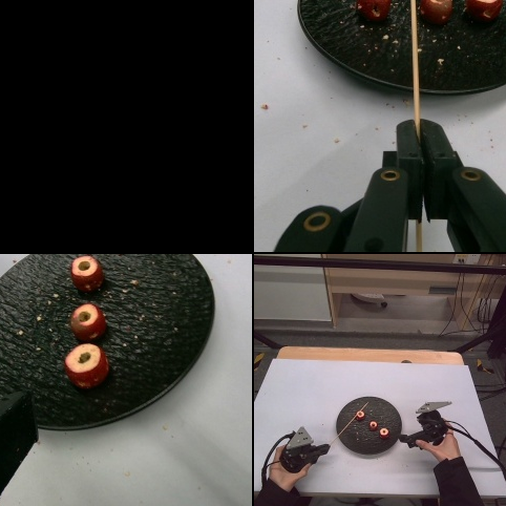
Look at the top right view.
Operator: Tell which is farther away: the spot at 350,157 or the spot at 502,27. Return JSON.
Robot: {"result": "spot at 502,27"}
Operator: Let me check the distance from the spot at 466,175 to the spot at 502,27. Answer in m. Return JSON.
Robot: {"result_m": 0.187}
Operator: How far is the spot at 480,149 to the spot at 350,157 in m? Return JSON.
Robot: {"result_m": 0.085}
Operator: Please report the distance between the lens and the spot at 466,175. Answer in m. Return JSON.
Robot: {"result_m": 0.070}
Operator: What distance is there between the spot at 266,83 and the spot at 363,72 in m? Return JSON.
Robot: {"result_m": 0.075}
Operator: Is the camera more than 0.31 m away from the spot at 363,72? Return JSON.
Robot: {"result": false}
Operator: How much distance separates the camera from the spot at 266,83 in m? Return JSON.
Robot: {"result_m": 0.170}
